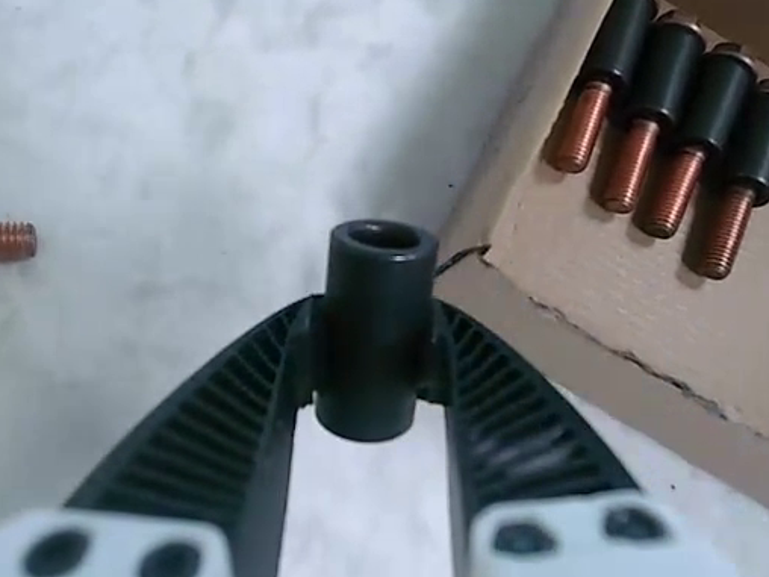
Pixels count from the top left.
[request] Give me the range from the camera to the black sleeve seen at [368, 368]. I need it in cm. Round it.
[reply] 12 cm
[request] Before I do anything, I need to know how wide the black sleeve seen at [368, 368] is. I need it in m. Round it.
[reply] 0.02 m
